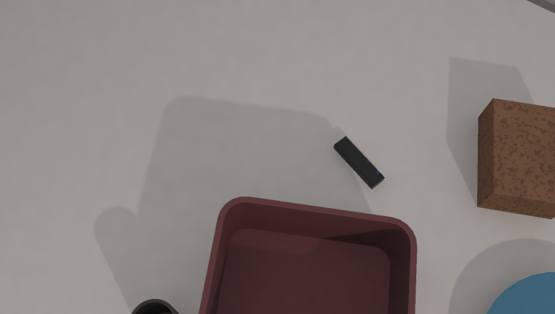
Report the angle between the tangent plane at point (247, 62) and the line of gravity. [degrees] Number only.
90
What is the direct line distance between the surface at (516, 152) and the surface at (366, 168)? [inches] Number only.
5.7
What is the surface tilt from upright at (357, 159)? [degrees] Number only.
90
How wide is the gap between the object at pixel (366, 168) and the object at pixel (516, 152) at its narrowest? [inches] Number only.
3.8
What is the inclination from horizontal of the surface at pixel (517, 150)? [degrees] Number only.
0
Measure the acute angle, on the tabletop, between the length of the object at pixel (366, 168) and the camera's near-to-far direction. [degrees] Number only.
42
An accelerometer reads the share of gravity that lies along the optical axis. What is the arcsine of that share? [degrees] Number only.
66
